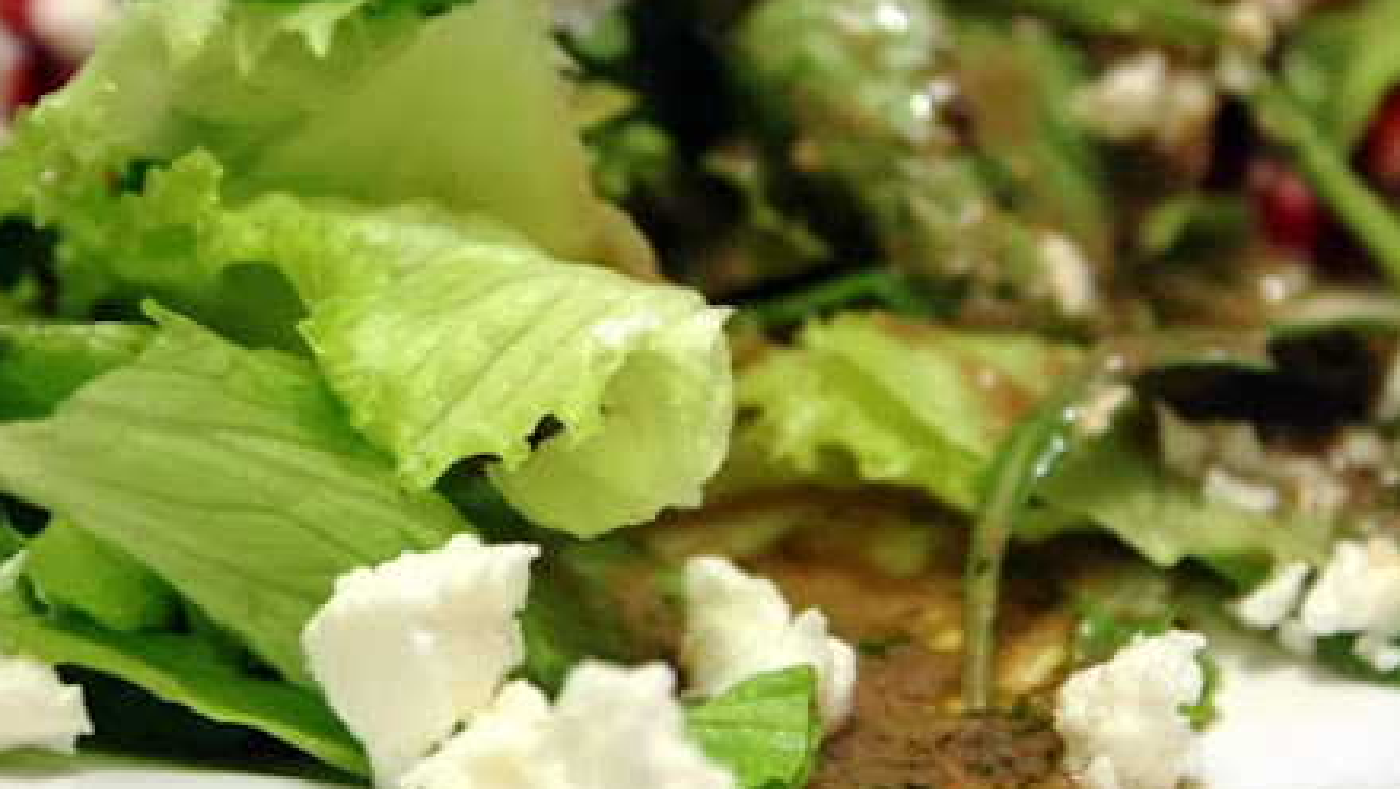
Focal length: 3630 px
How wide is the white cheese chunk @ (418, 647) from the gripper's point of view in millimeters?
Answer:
15
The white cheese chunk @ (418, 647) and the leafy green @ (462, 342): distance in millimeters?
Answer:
26
